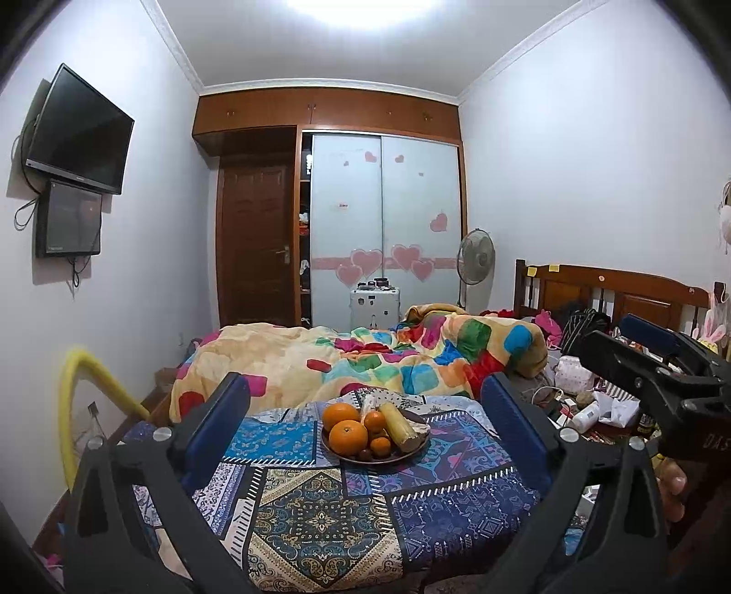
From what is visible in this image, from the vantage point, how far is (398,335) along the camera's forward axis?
1.362m

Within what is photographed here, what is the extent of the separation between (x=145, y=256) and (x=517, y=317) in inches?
99.30

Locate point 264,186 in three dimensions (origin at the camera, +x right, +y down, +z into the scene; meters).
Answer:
(-1.058, -1.121, 2.625)

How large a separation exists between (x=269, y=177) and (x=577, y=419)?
119.99 inches

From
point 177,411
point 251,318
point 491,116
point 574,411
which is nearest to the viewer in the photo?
point 177,411

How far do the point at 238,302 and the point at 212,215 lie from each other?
3.162 ft

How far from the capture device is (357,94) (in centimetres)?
210.7

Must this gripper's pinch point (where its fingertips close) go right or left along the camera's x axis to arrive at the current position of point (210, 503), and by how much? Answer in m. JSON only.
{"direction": "left", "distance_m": 0.215}

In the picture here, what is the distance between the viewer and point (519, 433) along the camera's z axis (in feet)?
0.271

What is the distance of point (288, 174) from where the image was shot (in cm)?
264.7

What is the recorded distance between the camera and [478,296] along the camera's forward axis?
2311mm

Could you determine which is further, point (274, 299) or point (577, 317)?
point (274, 299)

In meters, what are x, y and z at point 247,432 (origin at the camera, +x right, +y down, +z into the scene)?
(-0.229, 0.266, 0.461)

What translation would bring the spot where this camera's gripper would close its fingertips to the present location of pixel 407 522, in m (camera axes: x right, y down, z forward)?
(0.050, 0.246, 0.128)

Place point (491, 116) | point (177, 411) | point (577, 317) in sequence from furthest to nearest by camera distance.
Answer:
1. point (491, 116)
2. point (577, 317)
3. point (177, 411)

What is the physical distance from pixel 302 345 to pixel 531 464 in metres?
1.043

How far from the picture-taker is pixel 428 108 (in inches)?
88.69

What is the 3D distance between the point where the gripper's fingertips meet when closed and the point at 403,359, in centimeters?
82.0

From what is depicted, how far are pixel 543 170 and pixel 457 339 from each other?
1312 mm

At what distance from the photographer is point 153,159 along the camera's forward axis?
1320 mm

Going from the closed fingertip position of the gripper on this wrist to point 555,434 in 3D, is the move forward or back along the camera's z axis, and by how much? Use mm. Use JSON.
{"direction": "back", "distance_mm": 60}

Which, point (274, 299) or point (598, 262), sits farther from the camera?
point (274, 299)

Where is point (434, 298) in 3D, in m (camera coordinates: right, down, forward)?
(0.609, 0.028, 2.465)

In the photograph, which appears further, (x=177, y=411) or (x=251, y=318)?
(x=251, y=318)

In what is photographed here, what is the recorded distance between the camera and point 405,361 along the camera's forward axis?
90.4cm

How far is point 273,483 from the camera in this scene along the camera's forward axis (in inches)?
13.12

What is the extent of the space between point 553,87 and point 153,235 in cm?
280.1
